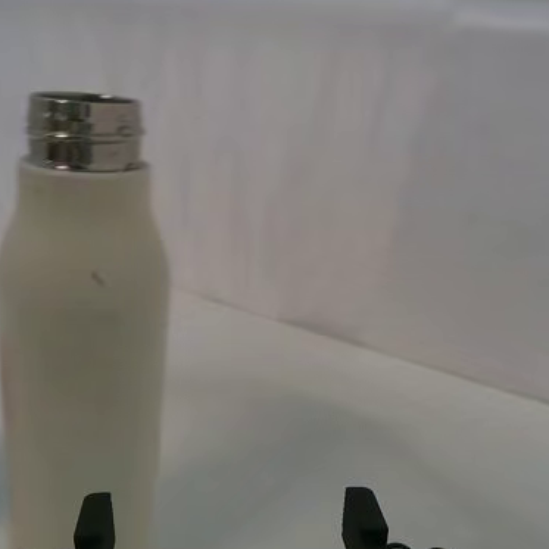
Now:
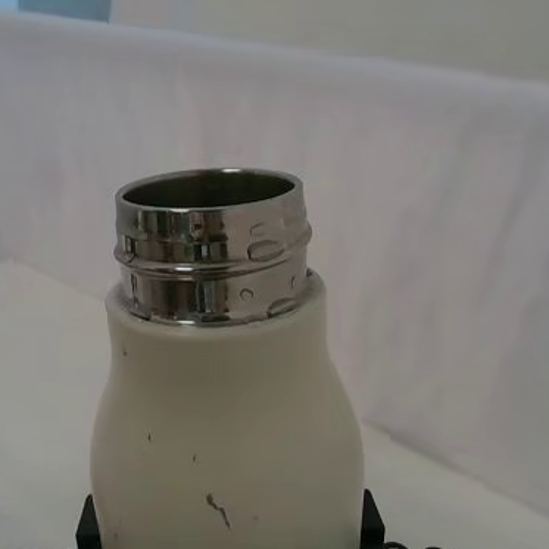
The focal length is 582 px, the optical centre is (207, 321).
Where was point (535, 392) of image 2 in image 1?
[412, 263]
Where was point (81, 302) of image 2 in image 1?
hidden
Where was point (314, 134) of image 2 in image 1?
[205, 59]
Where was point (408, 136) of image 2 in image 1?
[285, 51]
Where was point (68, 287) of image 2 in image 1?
[0, 237]
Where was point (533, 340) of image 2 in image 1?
[406, 219]
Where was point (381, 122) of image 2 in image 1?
[262, 42]
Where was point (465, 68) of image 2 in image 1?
out of view
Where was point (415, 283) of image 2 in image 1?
[307, 183]
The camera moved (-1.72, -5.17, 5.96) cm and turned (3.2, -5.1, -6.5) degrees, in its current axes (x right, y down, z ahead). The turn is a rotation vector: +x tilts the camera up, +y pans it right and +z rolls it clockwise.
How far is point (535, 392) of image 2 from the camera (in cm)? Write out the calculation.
Match in image 1: (412, 263)
Lens distortion: small
Corrected for the turn = (412, 263) rotated by (-3.2, 5.1, 6.5) degrees = (475, 321)
Shift in y = 321 - 392 = -71 px
Pixels from centre = 321 - 321 = 0 px
Depth = (focal length * move down - pixels from centre * move ahead) / shift = (582 * (-5.17) - 0 * 5.96) / (-71) = (-3008.94 - 0) / (-71) = -3008.94 / (-71) = 42.4 cm
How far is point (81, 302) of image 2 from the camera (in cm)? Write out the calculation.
Match in image 1: hidden, so can't triangulate
Depth ~ 71.1 cm
